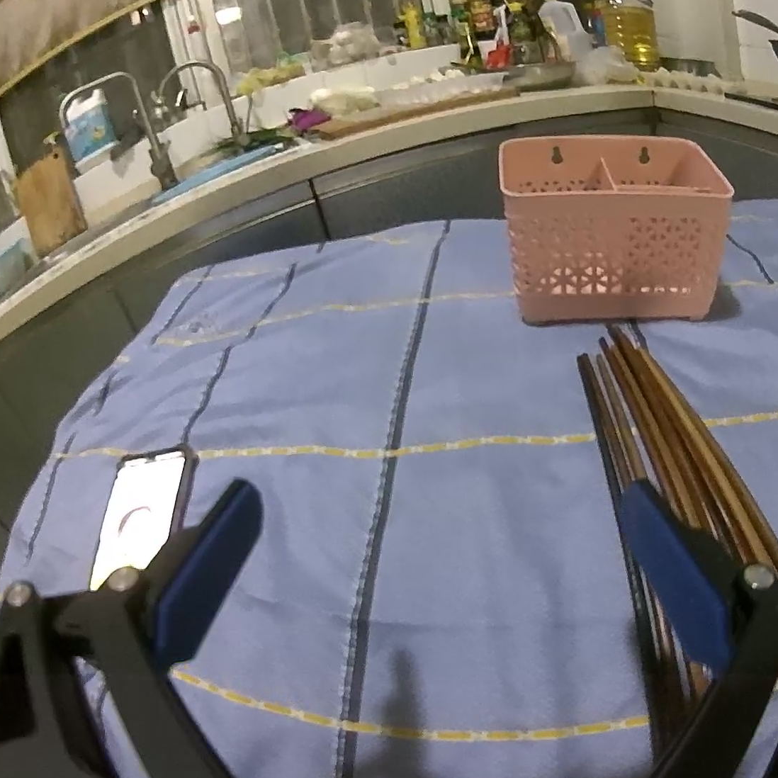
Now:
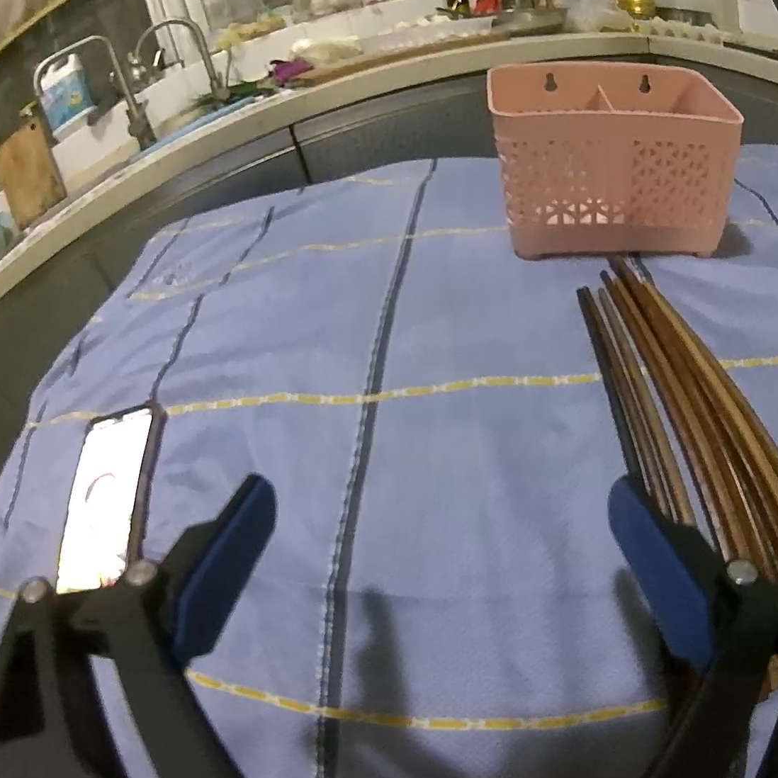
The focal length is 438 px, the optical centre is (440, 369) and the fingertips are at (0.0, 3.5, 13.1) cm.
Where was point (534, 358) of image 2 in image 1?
[536, 419]
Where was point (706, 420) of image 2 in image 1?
[688, 475]
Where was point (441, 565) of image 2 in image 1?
[449, 597]
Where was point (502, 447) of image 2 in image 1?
[505, 496]
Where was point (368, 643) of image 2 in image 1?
[386, 665]
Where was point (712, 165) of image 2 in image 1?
[703, 237]
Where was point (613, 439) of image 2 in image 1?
[603, 490]
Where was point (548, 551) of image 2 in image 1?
[544, 587]
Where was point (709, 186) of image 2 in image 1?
[700, 256]
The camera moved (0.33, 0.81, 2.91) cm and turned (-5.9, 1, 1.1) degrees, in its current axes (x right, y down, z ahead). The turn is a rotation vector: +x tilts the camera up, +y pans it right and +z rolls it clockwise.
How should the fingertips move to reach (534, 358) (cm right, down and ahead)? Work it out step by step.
Match in image 1: (536, 419)
Lens distortion: too large to triangulate
Estimated depth ≈ 22.6 cm
Right of the camera = (x − centre x) × depth / focal length = (534 − 440) × 22.6 / 438 = 4.9 cm
Down from the camera = (y − centre y) × depth / focal length = (358 − 369) × 22.6 / 438 = -0.6 cm
From the fingertips = (right, down, depth) − fingertips = (4.9, -0.6, 22.6) − (0.0, 3.5, 13.1) = (4.9, -4.1, 9.5) cm
If I closed now, would that point be between the fingertips? no
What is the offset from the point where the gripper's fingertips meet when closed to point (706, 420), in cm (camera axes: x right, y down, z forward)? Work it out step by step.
Match in image 1: (688, 475)
Lens distortion: large, but it has little effect on this depth
With the camera's turn undone = (688, 475) rotated by (5.9, -1, -1.1) degrees = (675, 423)
Shift in x = 675 − 706 = -31 px
Pixels from centre = 675 − 440 = 235 px
Depth = (focal length × move right − pixels from centre × move ahead) / shift = (438 × 0.33 − 235 × 2.91) / (-31) = (144.54 − 683.85) / (-31) = -539.31 / (-31) = 17.4 cm
Right of the camera ≈ 12.2 cm
Down from the camera ≈ 2.4 cm
From the fingertips = (right, down, depth) − fingertips = (12.2, 2.4, 17.4) − (0.0, 3.5, 13.1) = (12.2, -1.1, 4.3) cm
If I closed now, would that point be between the fingertips? no
